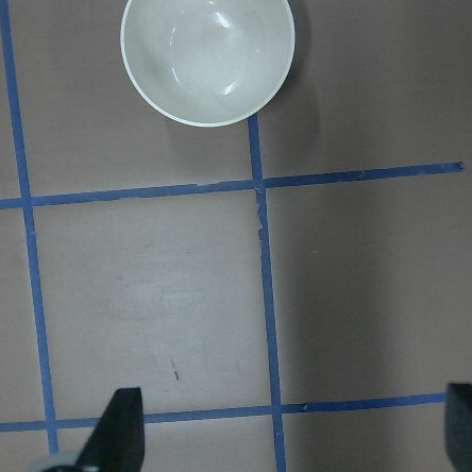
How far do I shift left or right to line up with the bowl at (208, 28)?
A. left: 5.6 centimeters B. right: 5.6 centimeters
=> A. left: 5.6 centimeters
how far in front of the tool tip is the bowl, along the approach
A. 35.1 centimeters B. 23.8 centimeters
=> A. 35.1 centimeters
